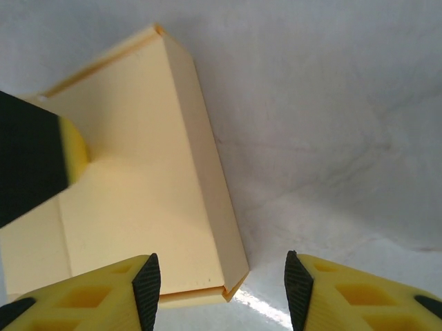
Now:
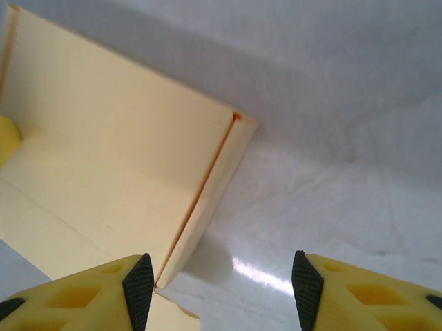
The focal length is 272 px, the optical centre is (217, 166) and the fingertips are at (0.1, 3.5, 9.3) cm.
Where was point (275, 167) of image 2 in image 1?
[306, 155]
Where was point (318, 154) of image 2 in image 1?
[351, 142]
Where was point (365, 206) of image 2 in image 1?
[405, 197]
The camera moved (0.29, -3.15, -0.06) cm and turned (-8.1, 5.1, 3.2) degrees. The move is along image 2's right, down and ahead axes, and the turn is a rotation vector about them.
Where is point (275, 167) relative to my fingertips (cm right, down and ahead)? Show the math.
Match in image 1: (306, 155)
Lens distortion: small
With the camera's turn undone = (306, 155) rotated by (8.1, -5.1, -3.2) degrees = (279, 112)
Parallax in y = 112 - 167 = -55 px
Pixels from centre = 112 - 166 = -54 px
Depth = (focal length * move down - pixels from centre * move ahead) / parallax = (272 * (-3.15) - (-54) * (-0.06)) / (-55) = (-856.8 - 3.24) / (-55) = -860.04 / (-55) = 15.6 cm
Right of the camera = (x - centre x) * depth / focal length = (275 - 217) * 15.6 / 272 = 3.3 cm
Down from the camera = (y - centre y) * depth / focal length = (167 - 166) * 15.6 / 272 = 0.1 cm
From the fingertips = (right, down, depth) - fingertips = (3.3, 0.1, 15.6) - (0.1, 3.5, 9.3) = (3.2, -3.4, 6.3) cm
Would the fingertips close on that exact spot? no
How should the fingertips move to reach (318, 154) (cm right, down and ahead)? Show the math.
Match in image 1: (351, 142)
Lens distortion: small
With the camera's turn undone = (351, 142) rotated by (8.1, -5.1, -3.2) degrees = (322, 97)
Parallax in y = 97 - 154 = -57 px
Pixels from centre = 97 - 166 = -69 px
Depth = (focal length * move down - pixels from centre * move ahead) / parallax = (272 * (-3.15) - (-69) * (-0.06)) / (-57) = (-856.8 - 4.14) / (-57) = -860.94 / (-57) = 15.1 cm
Right of the camera = (x - centre x) * depth / focal length = (318 - 217) * 15.1 / 272 = 5.6 cm
Down from the camera = (y - centre y) * depth / focal length = (154 - 166) * 15.1 / 272 = -0.7 cm
From the fingertips = (right, down, depth) - fingertips = (5.6, -0.7, 15.1) - (0.1, 3.5, 9.3) = (5.5, -4.2, 5.8) cm
Would the fingertips close on that exact spot? no
